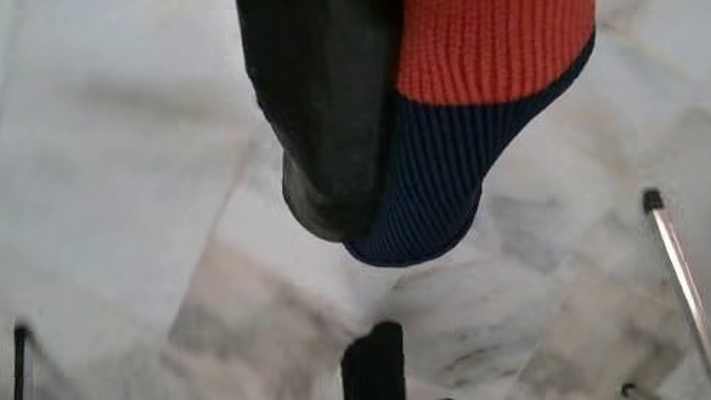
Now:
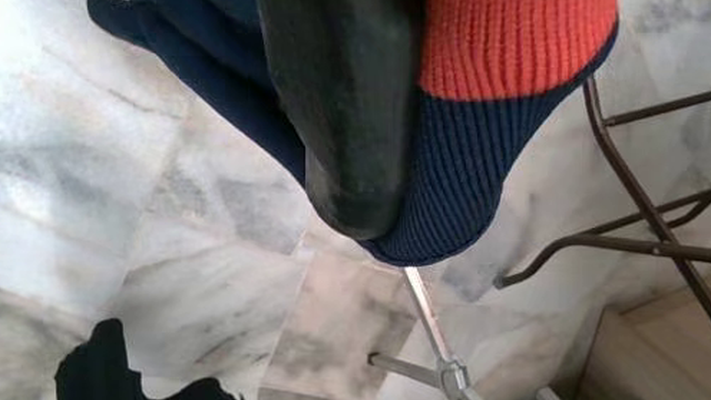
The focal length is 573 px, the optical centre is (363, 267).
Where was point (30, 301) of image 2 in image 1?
[313, 297]
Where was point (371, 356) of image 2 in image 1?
[627, 387]
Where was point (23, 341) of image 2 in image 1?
[304, 331]
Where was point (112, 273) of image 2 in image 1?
[383, 278]
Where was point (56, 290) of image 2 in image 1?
[335, 289]
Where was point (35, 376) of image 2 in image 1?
[309, 361]
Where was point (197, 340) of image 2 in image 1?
[450, 348]
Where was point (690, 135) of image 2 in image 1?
out of view
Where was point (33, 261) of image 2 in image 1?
[321, 262]
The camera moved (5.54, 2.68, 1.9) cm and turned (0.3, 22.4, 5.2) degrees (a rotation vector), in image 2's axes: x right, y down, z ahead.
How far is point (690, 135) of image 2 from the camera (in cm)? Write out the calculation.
In image 1: out of view, so can't triangulate
Estimated depth ≈ 120.1 cm
